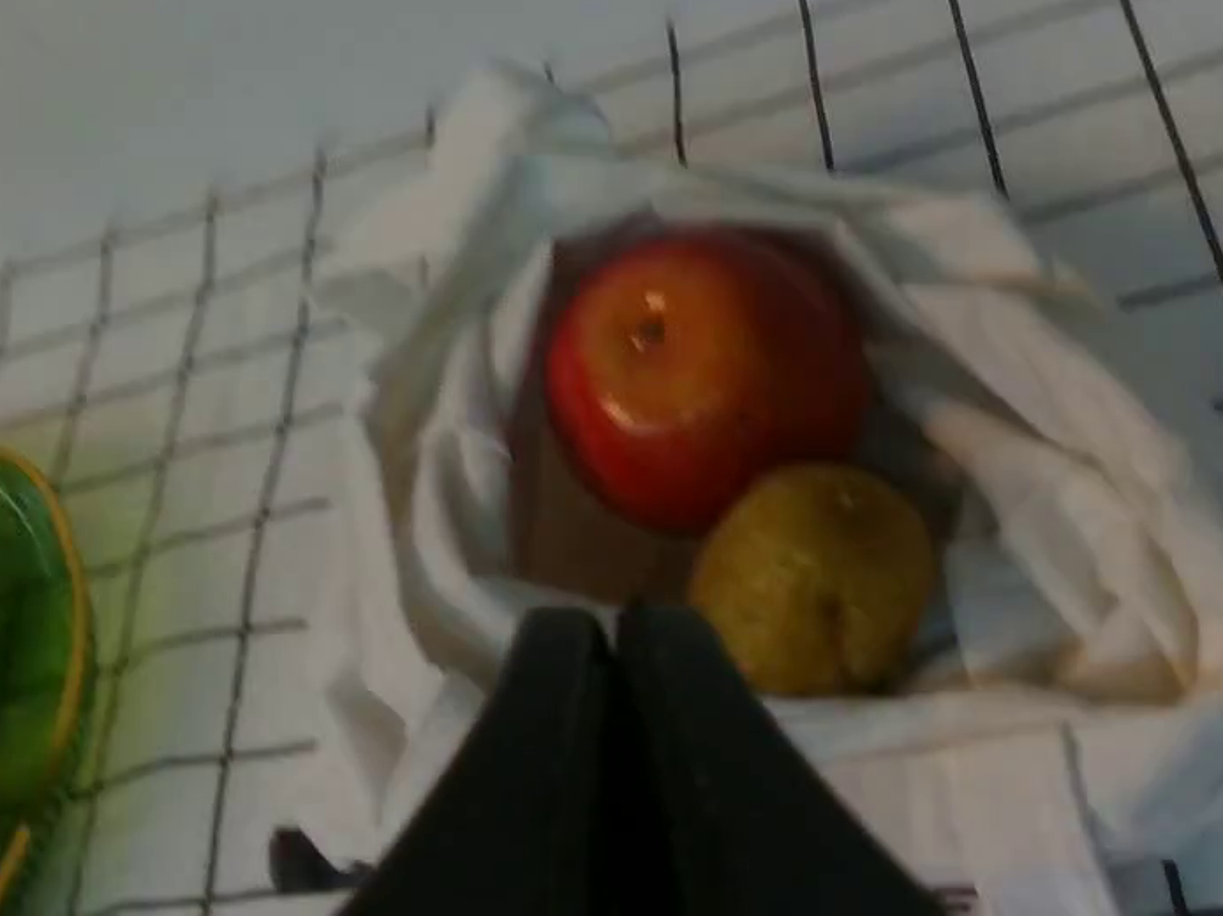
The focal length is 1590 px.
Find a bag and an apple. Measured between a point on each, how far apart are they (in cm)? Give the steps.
Bag: at (1107, 716), depth ≈ 33.8 cm
Apple: at (707, 367), depth ≈ 39.3 cm
Difference in the image plane ≈ 10.6 cm
Depth difference = 39.3 − 33.8 = 5.5 cm
Total distance = √(difference in the image plane² + depth difference²) = √(10.6² + 5.5²) = 11.9 cm
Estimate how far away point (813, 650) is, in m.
0.370
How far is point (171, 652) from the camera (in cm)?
51.1
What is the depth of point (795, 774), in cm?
9.0
